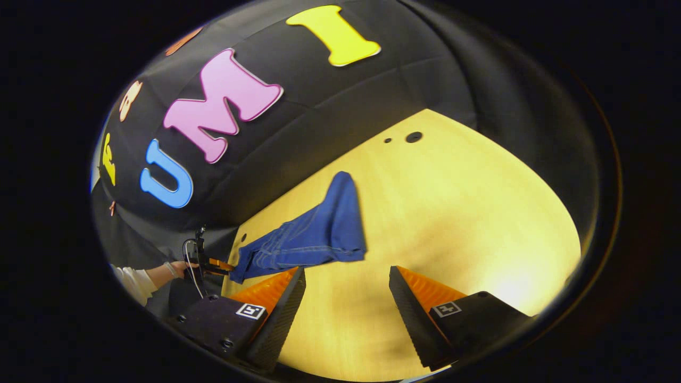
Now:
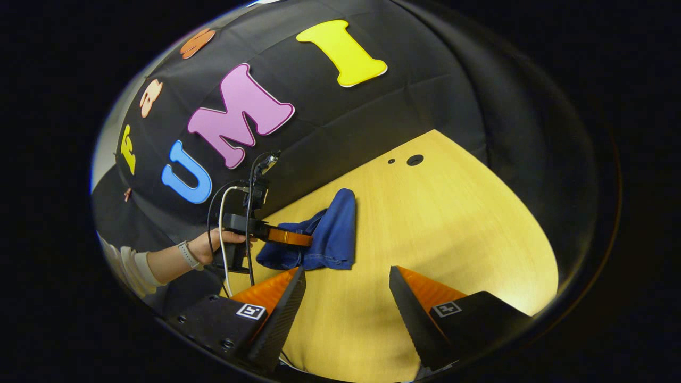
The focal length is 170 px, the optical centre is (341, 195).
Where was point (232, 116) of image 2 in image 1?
[212, 104]
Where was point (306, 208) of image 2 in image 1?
[300, 197]
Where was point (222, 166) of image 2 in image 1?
[202, 161]
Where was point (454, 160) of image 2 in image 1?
[455, 136]
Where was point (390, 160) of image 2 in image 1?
[387, 140]
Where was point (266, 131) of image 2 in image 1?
[251, 115]
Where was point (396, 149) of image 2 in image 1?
[390, 128]
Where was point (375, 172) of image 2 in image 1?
[372, 152]
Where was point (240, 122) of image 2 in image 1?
[221, 109]
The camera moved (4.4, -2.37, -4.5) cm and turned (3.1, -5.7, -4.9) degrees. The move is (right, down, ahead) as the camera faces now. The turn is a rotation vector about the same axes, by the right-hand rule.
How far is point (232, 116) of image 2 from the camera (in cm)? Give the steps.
In image 1: (212, 104)
Lens distortion: too large to triangulate
Estimated depth ≈ 41.8 cm
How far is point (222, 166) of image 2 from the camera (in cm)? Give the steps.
In image 1: (202, 161)
Lens distortion: too large to triangulate
Estimated depth ≈ 55.3 cm
